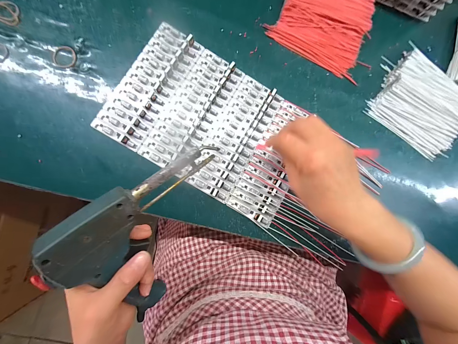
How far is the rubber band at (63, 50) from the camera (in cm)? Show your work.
Opposite edges: (52, 57), (77, 57)
Physical size ≈ 3.6 cm
Size in pixels = 77 - 52 = 25 px
Focal length ≈ 200 px
Depth = focal length · physical size / size in pixels = 200 · 3.6 / 25 = 28.8 cm
